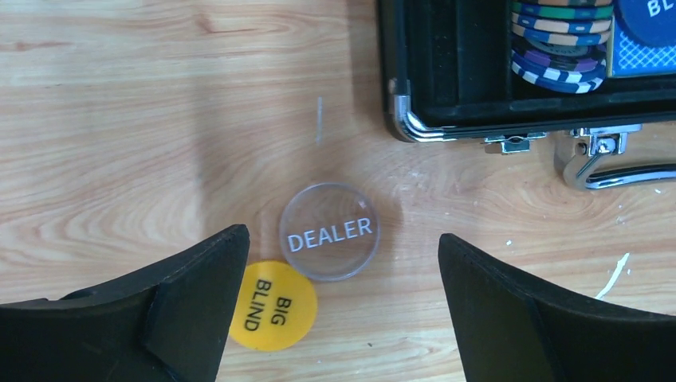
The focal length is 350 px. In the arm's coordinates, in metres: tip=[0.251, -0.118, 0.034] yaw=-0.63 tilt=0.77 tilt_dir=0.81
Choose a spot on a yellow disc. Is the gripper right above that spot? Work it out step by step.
Yellow disc: pixel (275, 309)
Spot straight below the gripper: (336, 225)
Gap right in the picture: about -0.031 m
Gap up in the picture: about -0.044 m
Picture right, in the arm's axes = (cos(yaw), sin(yaw)) = (cos(-0.63), sin(-0.63)) = (0.808, -0.589)
Picture up, in the arm's axes = (-sin(yaw), cos(yaw)) = (0.589, 0.808)
Move = gap right * picture right + gap up * picture up = -0.031 * (0.808, -0.589) + (-0.044) * (0.589, 0.808) = (-0.051, -0.017) m
Goal = tip + move = (0.251, -0.118) + (-0.051, -0.017) = (0.200, -0.135) m
Length of the move = sqrt((-0.051)^2 + (-0.017)^2) = 0.054 m
Lined up (within 0.02 m)? 0.054 >= 0.02, so no
